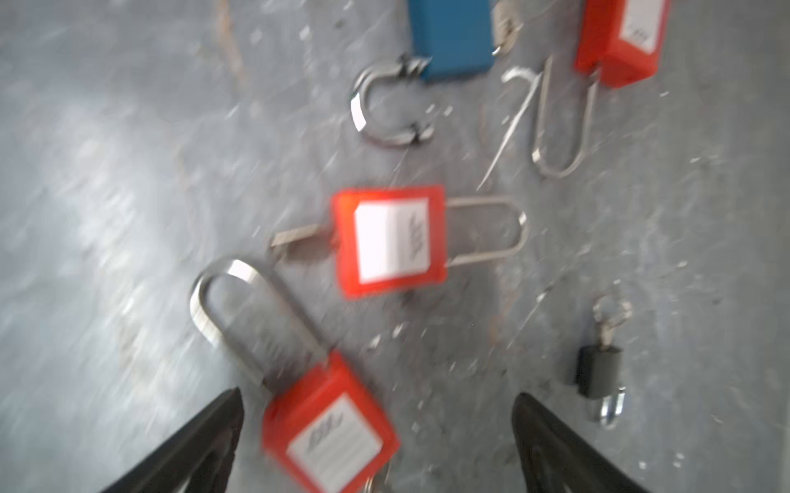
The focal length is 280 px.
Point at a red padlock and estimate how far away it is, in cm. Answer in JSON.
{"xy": [388, 235], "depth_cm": 10.9}
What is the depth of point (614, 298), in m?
0.190
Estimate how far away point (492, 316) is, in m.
0.157
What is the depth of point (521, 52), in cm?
14.5
